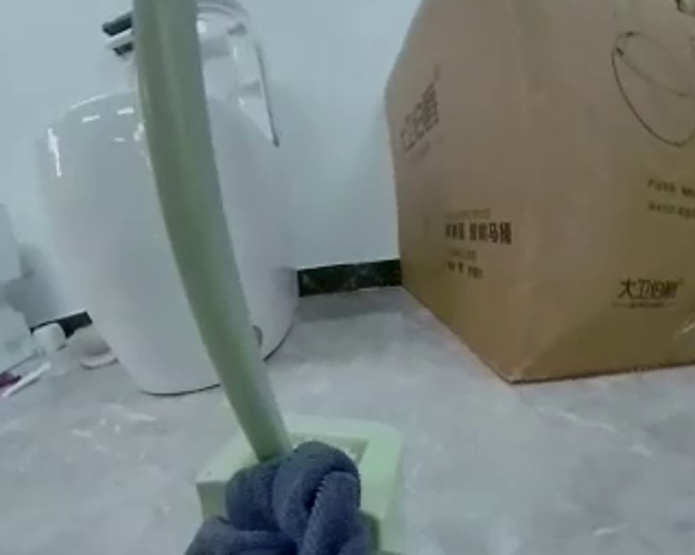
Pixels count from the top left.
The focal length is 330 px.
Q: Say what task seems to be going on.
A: It looks like some kind of cleaning task, perhaps involving the cloth and the long-handled green tool.
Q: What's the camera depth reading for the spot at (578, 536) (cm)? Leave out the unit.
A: 16.2
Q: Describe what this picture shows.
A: A pale green pole leads down to a green base with a bundled blue-grey cloth in front of it, on a grey marbled floor with a white toilet and a large cardboard box behind.
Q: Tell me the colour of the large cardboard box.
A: The large cardboard box is brown.
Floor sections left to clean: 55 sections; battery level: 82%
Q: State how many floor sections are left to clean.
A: There are 55 sections left to clean.
